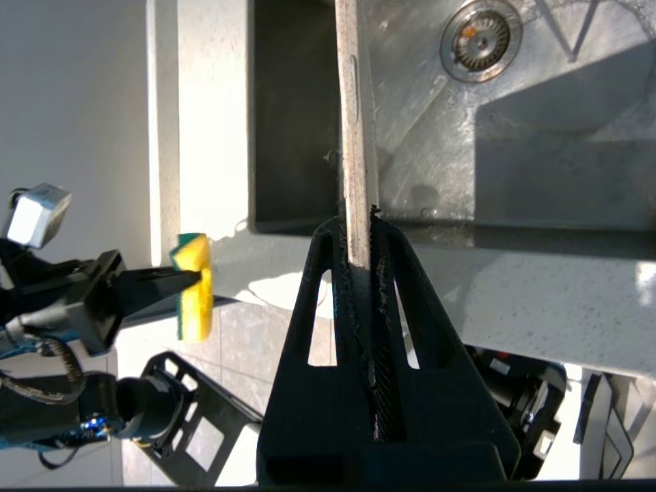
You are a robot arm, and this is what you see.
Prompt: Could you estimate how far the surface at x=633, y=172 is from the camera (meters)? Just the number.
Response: 0.542

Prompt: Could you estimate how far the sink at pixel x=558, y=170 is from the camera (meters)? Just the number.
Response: 0.586

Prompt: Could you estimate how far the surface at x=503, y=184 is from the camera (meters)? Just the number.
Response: 0.624

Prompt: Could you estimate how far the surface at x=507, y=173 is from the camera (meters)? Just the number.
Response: 0.621

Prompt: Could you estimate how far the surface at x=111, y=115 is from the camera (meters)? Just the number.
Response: 0.650

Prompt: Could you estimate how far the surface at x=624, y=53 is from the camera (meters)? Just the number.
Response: 0.541

